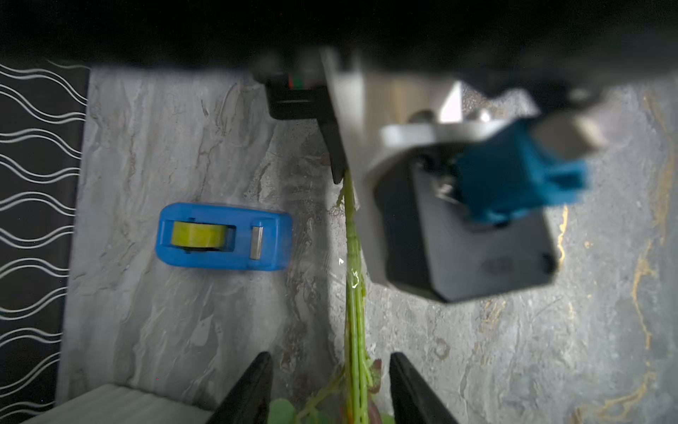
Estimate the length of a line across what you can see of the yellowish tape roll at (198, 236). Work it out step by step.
Actual size ~ 4.1 cm
Opposite edges: (172, 233), (225, 238)
Size in the image = sqrt((225 - 172)**2 + (238 - 233)**2) = 53 px
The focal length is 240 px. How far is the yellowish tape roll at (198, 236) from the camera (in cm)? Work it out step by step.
Depth = focal length * actual size / size in the image = 240 * 4.1 / 53 = 18.6 cm
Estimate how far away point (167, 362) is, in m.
0.263
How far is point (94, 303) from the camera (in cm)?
30.3
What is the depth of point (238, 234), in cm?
19.5
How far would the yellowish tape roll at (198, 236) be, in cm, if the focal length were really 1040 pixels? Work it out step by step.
Depth = focal length * actual size / size in the image = 1040 * 4.1 / 53 = 80.5 cm
